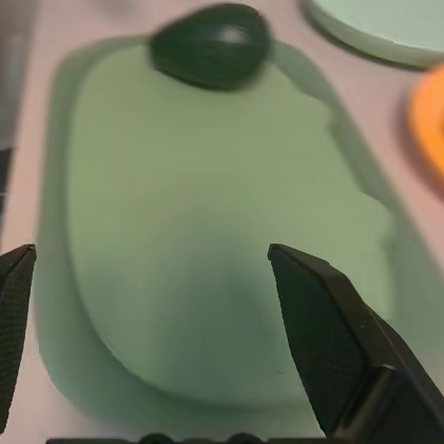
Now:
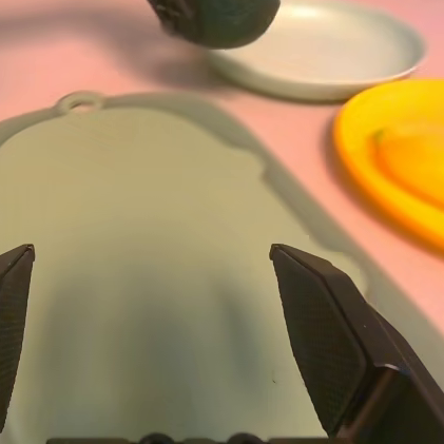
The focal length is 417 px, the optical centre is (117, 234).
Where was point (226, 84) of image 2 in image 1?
[319, 34]
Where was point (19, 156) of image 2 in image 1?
[112, 74]
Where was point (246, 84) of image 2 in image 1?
[337, 37]
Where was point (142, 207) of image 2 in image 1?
[209, 133]
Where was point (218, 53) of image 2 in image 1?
[316, 2]
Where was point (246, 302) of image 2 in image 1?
[278, 224]
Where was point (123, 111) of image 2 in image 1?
hidden
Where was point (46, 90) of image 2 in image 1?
[146, 18]
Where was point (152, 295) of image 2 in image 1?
[200, 203]
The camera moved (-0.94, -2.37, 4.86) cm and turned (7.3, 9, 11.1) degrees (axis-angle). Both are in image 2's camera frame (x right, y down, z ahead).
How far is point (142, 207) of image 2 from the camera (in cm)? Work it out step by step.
Same point in image 1: (209, 133)
Lens distortion: small
Corrected for the turn = (209, 133) rotated by (-7.3, -9, -11.1) degrees = (126, 180)
Parallax in y = 180 − 207 = -27 px
Pixels from centre = 180 − 234 = -54 px
Depth = (focal length × move down − pixels from centre × move ahead) ÷ parallax = (417 × (-2.37) − (-54) × 4.86) ÷ (-27) = (-988.29 − (-262.44)) ÷ (-27) = -725.85 ÷ (-27) = 26.9 cm
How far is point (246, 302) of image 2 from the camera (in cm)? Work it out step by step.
Same point in image 1: (278, 224)
Lens distortion: small
Corrected for the turn = (278, 224) rotated by (-7.3, -9, -11.1) degrees = (207, 253)
Parallax in y = 253 − 302 = -49 px
Pixels from centre = 253 − 234 = 19 px
Depth = (focal length × move down − pixels from centre × move ahead) ÷ parallax = (417 × (-2.37) − 19 × 4.86) ÷ (-49) = (-988.29 − 92.34) ÷ (-49) = -1080.63 ÷ (-49) = 22.1 cm
